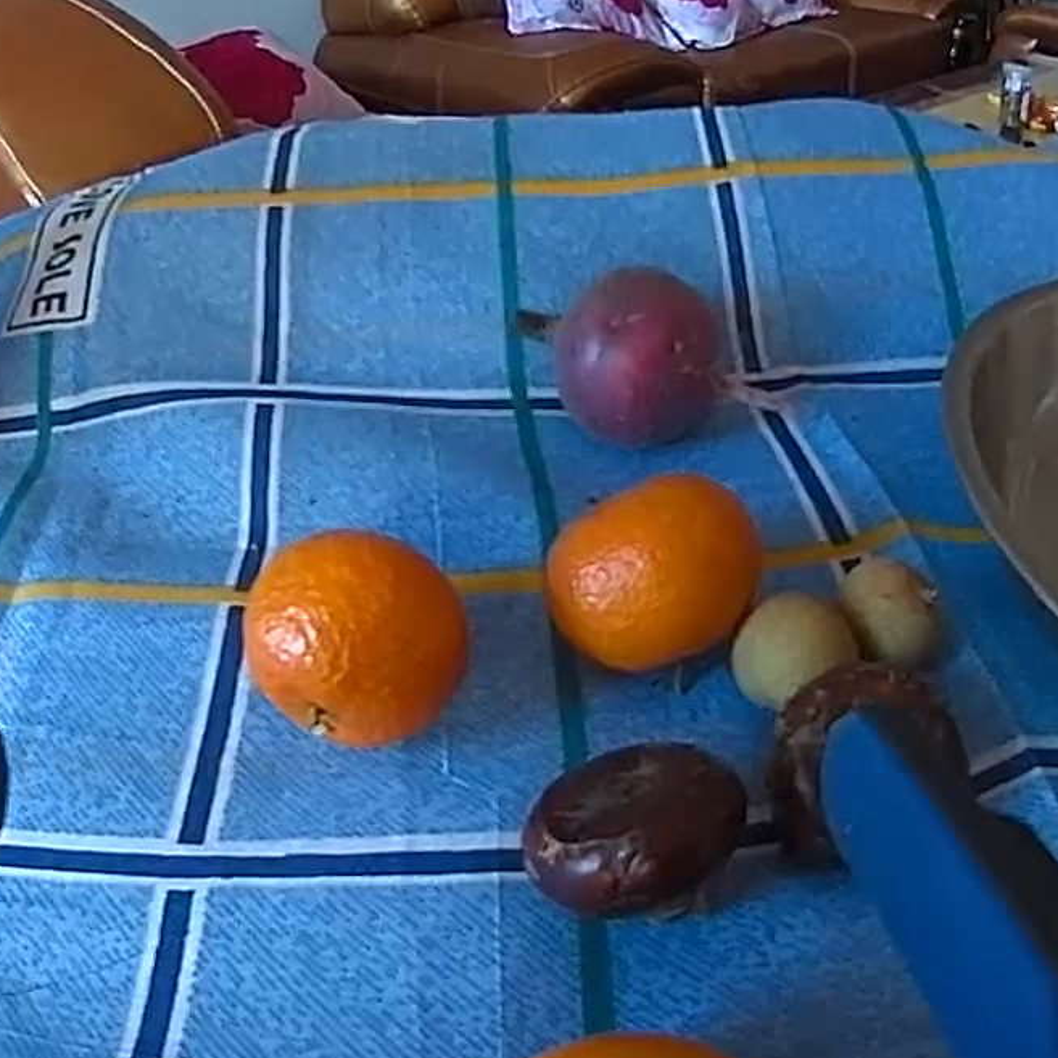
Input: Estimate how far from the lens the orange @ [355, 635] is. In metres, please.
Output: Approximately 0.185 metres.
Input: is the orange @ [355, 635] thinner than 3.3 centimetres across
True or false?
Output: False.
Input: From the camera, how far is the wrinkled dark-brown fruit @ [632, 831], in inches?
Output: Approximately 5.9 inches.
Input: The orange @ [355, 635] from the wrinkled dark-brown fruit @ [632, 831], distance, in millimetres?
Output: Approximately 65 millimetres.
